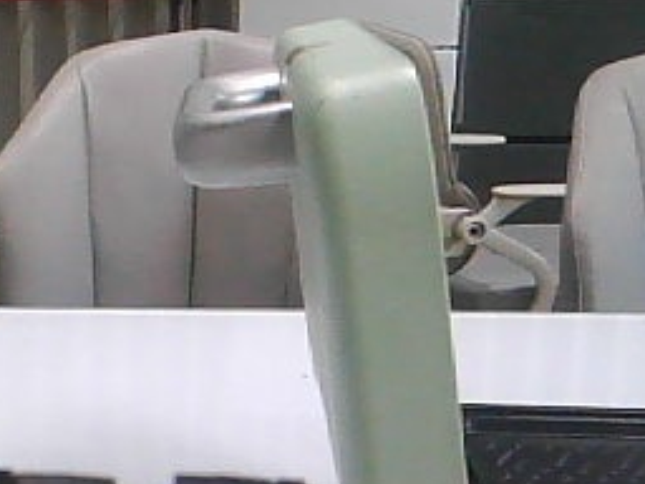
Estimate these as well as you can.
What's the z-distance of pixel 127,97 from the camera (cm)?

around 142cm

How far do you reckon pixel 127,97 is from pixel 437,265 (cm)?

around 114cm

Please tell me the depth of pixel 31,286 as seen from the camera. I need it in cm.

around 140cm

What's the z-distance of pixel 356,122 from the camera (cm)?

around 33cm

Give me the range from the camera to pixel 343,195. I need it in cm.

around 33cm

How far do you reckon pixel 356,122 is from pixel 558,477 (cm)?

around 27cm

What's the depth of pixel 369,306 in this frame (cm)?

around 33cm

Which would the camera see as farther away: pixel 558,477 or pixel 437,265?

pixel 558,477

